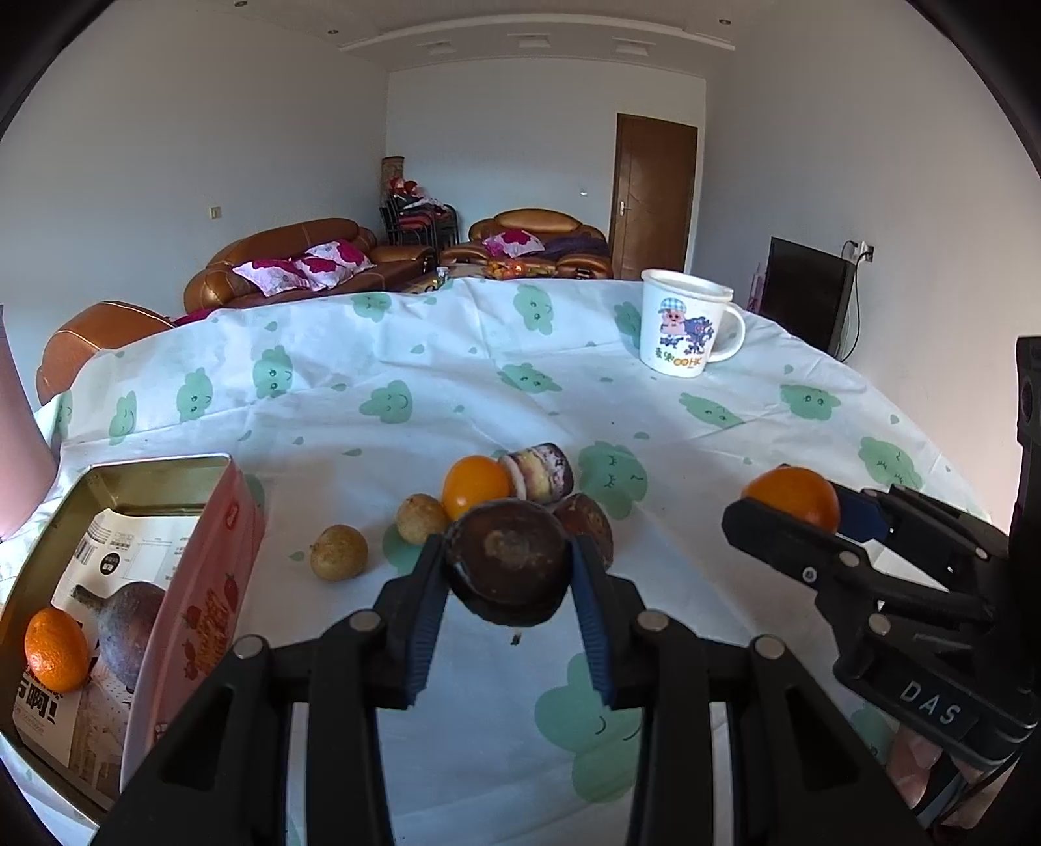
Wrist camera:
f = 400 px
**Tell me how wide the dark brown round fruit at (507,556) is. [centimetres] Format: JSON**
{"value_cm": 3.5}

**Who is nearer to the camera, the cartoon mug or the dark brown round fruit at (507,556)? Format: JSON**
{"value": "dark brown round fruit"}

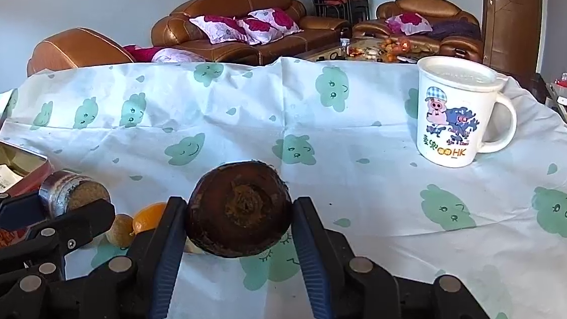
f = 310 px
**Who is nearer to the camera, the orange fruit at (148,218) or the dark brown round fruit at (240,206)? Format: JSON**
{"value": "dark brown round fruit"}

